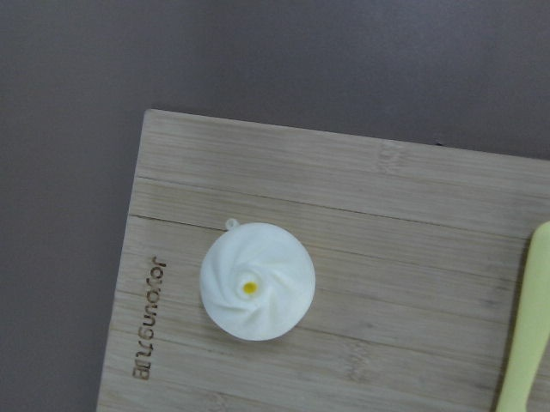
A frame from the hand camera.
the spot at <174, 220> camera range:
23.0 cm
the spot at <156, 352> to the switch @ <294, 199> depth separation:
switch not visible
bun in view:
yes
